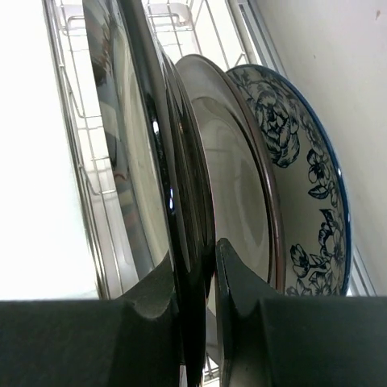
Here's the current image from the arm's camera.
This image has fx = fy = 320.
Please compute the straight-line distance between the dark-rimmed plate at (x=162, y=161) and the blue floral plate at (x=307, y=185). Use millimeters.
Approximately 141 mm.
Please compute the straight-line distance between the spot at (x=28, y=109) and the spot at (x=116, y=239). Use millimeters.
Approximately 192 mm.
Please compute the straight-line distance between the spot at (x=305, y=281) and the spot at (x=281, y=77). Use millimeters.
Approximately 138 mm.
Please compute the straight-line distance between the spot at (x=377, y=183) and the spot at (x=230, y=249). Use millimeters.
Approximately 372 mm.
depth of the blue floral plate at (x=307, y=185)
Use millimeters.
Approximately 202 mm.
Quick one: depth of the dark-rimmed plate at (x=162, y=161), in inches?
Approximately 3.4 in.
